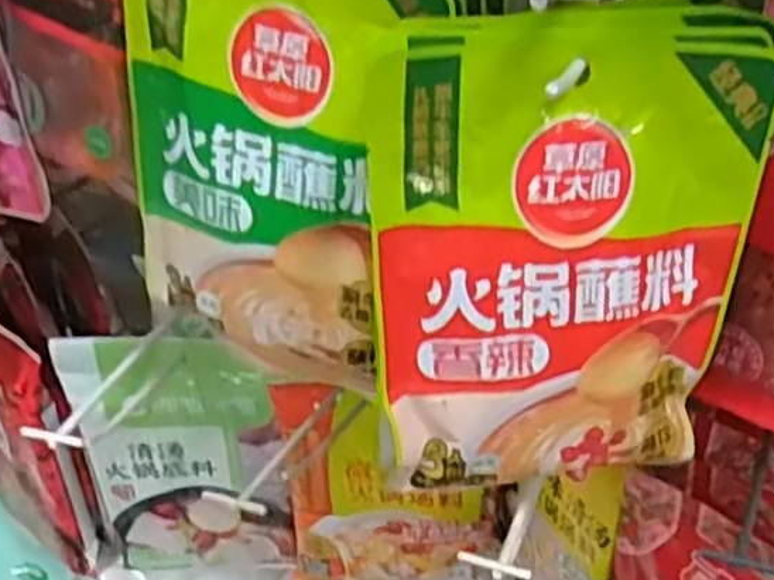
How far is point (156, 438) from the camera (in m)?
0.66
